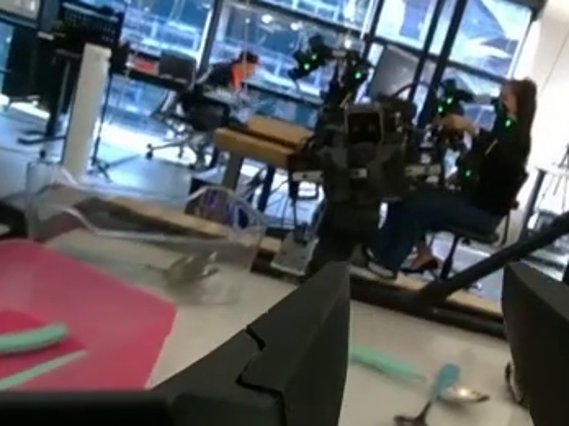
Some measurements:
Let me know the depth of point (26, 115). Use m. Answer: 4.559 meters.
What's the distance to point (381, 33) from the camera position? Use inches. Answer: 175.9 inches.
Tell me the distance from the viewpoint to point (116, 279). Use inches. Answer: 19.9 inches.
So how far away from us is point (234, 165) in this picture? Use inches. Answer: 83.4 inches.
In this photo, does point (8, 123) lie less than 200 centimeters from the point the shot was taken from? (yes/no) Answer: No.
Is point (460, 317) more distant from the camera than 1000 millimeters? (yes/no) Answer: No.
